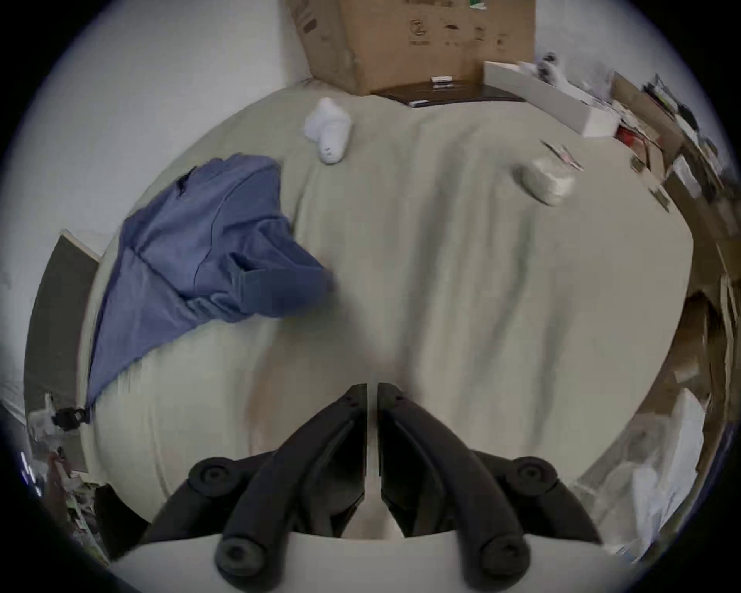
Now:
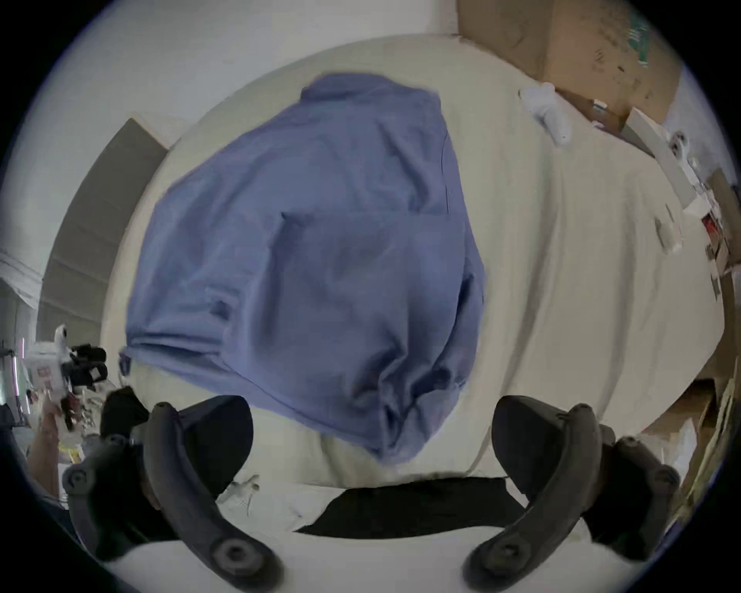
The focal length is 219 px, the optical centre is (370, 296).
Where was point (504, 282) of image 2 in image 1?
[220, 370]
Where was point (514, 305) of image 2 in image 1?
[230, 391]
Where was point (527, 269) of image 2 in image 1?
[238, 350]
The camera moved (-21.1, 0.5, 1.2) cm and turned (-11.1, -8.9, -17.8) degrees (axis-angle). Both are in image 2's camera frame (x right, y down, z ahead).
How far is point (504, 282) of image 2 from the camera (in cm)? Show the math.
Same point in image 1: (220, 370)
Lens distortion: too large to triangulate
Depth by eye ≈ 15.3 cm
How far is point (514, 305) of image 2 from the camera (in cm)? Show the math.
Same point in image 1: (230, 391)
Lens distortion: too large to triangulate
Depth by eye ≈ 14.8 cm
